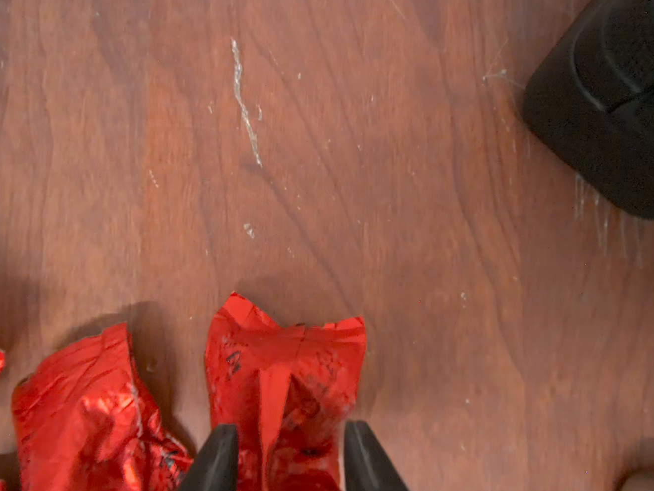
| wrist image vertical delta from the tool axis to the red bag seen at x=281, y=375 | Up by 0.8 in. |
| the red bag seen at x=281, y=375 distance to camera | 3.6 in. |
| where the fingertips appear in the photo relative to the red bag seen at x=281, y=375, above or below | Below. |
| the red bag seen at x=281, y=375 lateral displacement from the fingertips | Left by 0.2 in. |
